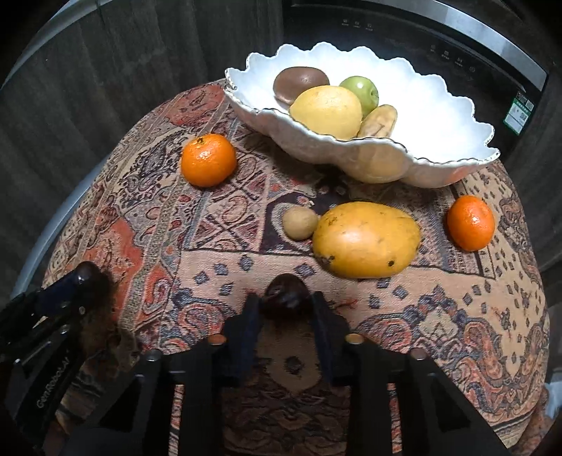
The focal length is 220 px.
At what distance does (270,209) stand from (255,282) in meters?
0.06

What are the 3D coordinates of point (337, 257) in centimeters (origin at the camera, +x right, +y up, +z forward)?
(2.9, -0.9, 11.5)

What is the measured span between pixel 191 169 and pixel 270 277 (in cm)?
10.4

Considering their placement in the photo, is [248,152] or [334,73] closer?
[248,152]

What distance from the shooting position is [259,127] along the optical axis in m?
0.15

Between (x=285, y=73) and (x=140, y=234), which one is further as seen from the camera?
(x=285, y=73)

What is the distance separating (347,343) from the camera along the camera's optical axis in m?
0.07

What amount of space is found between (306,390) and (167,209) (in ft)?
0.55

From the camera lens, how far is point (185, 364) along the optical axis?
0.07 meters

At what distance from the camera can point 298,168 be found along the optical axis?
178 mm

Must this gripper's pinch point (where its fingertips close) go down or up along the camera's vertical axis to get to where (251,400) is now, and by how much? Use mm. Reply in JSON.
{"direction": "down", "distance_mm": 54}

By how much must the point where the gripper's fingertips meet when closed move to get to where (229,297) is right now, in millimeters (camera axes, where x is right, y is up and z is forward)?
(-35, 1, 1)

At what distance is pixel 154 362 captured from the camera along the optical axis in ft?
0.20

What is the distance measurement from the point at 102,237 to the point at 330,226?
0.663ft

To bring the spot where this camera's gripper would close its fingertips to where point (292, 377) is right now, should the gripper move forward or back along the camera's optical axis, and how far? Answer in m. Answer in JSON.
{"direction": "back", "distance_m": 0.024}

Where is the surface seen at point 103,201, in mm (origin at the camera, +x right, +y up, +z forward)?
(-199, 44, 175)

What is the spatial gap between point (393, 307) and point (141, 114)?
506 mm

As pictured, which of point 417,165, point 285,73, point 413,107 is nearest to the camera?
point 417,165

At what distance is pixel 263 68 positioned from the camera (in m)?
0.20

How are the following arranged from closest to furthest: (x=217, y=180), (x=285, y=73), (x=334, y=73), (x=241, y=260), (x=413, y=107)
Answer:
(x=241, y=260) < (x=217, y=180) < (x=285, y=73) < (x=413, y=107) < (x=334, y=73)

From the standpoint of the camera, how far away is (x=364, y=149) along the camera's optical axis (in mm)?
104

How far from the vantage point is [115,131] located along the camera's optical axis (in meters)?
0.29

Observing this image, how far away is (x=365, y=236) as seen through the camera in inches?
4.39

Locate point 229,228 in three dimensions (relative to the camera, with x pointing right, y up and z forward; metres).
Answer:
(-0.039, 0.009, 0.153)

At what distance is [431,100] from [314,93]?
0.622 ft

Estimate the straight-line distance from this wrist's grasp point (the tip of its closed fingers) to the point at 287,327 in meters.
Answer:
0.02
